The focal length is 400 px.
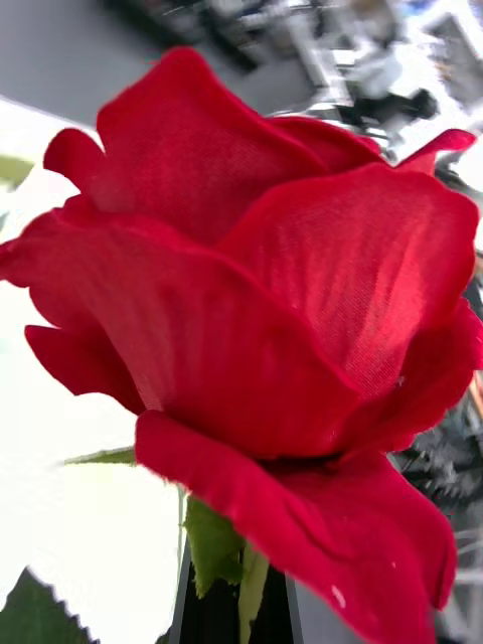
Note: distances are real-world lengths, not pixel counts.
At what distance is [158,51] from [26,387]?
2.911m

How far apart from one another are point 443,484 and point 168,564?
0.835m

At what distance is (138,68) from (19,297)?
2.448 meters

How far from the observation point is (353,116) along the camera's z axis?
6.926ft

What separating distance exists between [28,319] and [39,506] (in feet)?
0.610

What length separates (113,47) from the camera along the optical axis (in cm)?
220.4

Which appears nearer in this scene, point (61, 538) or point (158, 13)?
point (61, 538)

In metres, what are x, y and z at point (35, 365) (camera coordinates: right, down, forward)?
(-0.209, 0.045, 0.403)

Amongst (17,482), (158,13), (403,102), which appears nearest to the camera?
(17,482)

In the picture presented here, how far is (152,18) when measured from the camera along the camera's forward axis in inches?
92.78

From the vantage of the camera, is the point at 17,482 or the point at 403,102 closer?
the point at 17,482

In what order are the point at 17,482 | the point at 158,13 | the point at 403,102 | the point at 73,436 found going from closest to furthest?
the point at 17,482 → the point at 73,436 → the point at 403,102 → the point at 158,13

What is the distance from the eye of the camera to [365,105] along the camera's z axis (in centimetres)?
205.7

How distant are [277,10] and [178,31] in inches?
61.75

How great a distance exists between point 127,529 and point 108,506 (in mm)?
34

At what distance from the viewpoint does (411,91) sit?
1939 millimetres

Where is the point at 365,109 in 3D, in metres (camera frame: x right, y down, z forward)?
(0.665, -1.125, 2.062)

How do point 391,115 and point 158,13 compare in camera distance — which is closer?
point 391,115

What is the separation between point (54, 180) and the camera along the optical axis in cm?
51.3

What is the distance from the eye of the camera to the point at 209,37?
3.257 m

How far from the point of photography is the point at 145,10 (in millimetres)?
2306

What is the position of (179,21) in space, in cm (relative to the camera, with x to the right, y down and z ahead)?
(-38.9, -196.2, 254.2)

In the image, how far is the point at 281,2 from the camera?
3.488 m
